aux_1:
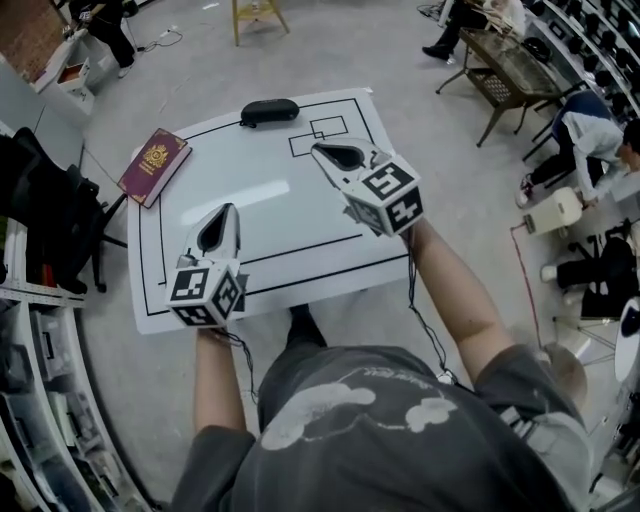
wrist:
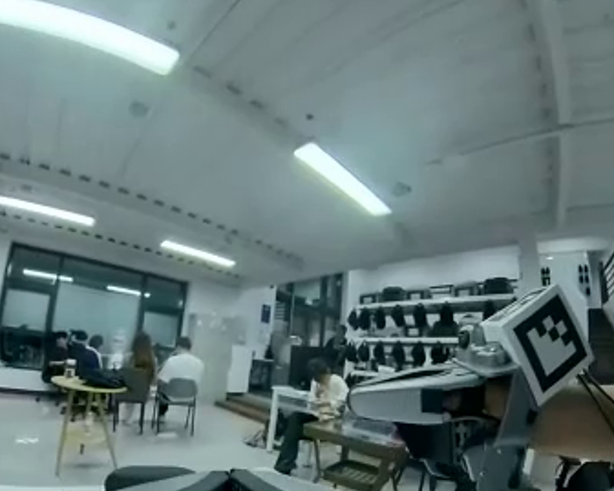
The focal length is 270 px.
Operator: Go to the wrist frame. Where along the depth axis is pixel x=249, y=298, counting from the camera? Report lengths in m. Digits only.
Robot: 5.84
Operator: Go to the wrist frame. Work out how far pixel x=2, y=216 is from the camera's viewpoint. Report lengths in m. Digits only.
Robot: 2.93
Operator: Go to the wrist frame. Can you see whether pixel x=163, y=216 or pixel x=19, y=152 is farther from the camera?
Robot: pixel x=163, y=216
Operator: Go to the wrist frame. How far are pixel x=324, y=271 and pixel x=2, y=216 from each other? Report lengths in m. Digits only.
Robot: 5.69
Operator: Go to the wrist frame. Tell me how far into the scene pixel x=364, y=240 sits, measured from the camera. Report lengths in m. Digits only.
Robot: 4.22
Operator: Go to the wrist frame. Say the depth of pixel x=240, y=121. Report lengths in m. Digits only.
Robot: 2.06
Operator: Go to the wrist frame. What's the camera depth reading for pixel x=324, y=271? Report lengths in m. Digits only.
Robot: 5.09
